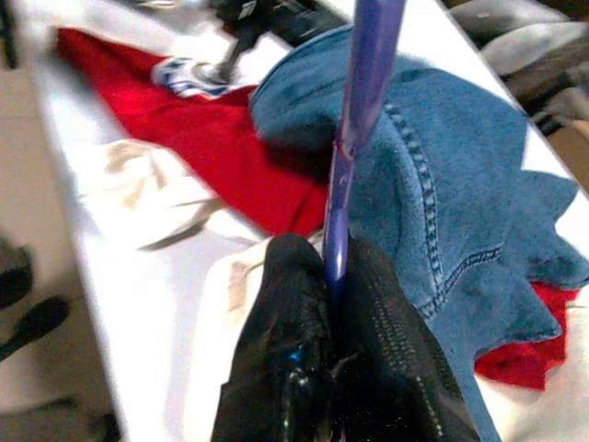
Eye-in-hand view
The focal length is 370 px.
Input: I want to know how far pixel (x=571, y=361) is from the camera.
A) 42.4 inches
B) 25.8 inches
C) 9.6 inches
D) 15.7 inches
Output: C) 9.6 inches
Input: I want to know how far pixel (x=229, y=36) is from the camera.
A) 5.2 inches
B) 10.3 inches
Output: B) 10.3 inches
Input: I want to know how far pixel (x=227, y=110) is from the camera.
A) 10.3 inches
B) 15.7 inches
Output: A) 10.3 inches
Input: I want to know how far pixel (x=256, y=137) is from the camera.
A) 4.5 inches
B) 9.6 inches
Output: B) 9.6 inches
